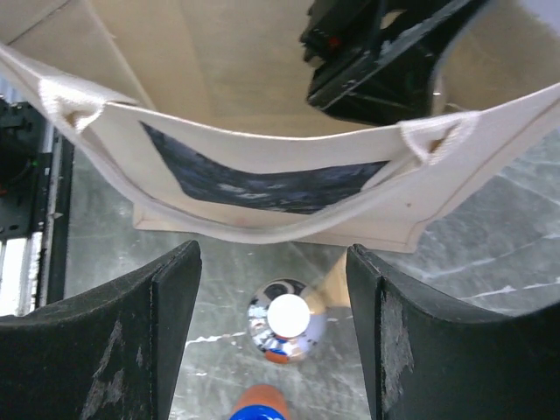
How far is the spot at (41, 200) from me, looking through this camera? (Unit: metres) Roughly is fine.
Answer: 0.44 m
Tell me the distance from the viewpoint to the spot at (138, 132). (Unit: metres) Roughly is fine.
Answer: 0.18 m
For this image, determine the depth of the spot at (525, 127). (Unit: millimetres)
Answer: 181 mm
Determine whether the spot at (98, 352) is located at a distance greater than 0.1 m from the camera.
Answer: no
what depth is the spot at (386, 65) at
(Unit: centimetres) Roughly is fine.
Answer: 15 cm
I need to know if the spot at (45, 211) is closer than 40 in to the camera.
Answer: yes
